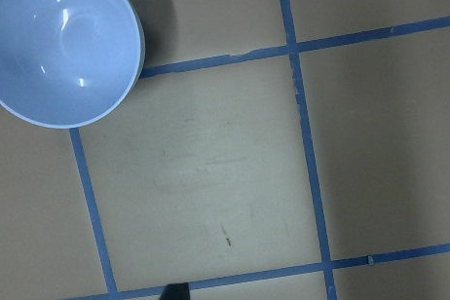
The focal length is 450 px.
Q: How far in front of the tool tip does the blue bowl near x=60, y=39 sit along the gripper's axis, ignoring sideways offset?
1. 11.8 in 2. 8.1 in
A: 1
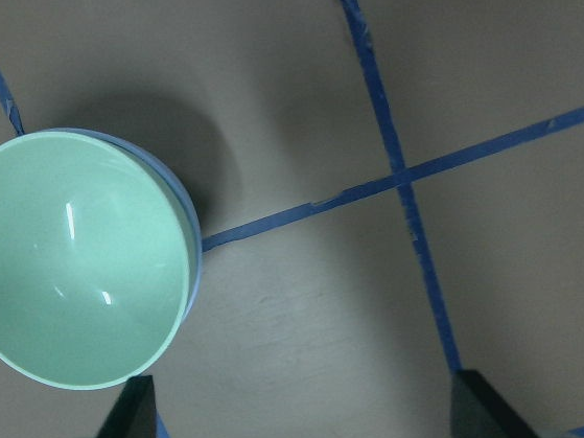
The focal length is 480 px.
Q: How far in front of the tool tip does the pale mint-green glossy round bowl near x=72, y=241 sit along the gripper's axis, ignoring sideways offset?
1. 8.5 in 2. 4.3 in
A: 1
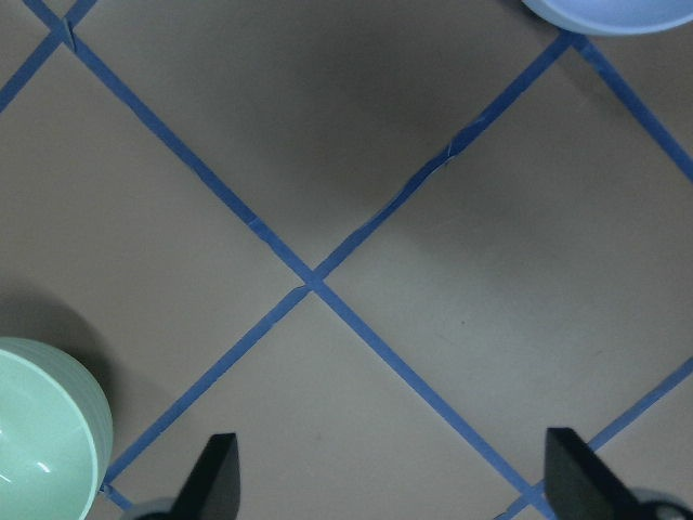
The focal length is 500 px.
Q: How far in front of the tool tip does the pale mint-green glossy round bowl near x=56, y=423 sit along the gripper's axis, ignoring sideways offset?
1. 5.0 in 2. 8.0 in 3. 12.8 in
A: 2
